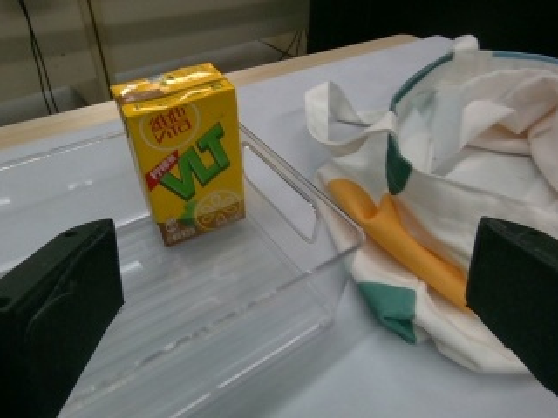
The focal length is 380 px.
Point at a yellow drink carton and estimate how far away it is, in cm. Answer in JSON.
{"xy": [185, 157], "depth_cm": 23.0}
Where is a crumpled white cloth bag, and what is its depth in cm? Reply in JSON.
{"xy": [494, 148], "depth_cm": 38.0}
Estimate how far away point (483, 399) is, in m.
0.206
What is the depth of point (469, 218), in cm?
22.7
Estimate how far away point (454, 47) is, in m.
0.361
